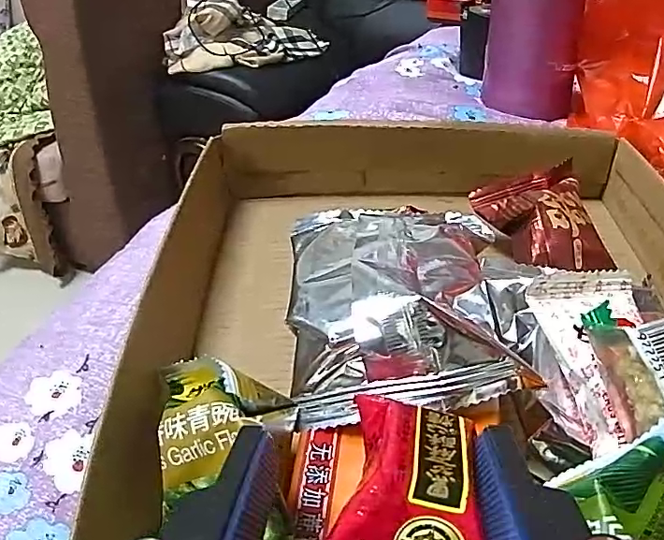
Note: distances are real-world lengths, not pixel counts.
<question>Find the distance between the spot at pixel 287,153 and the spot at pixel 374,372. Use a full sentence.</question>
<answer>The spot at pixel 287,153 and the spot at pixel 374,372 are 15.9 cm apart.</answer>
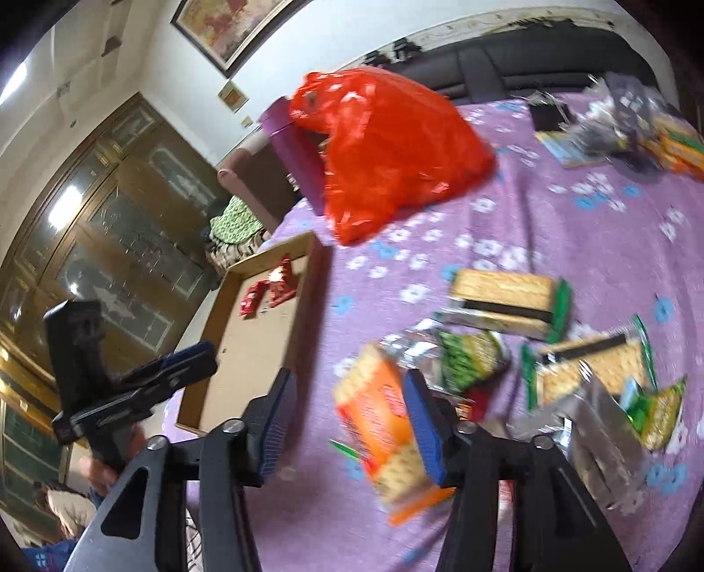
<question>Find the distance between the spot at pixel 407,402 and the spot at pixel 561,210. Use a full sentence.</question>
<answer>The spot at pixel 407,402 and the spot at pixel 561,210 are 26.6 cm apart.</answer>
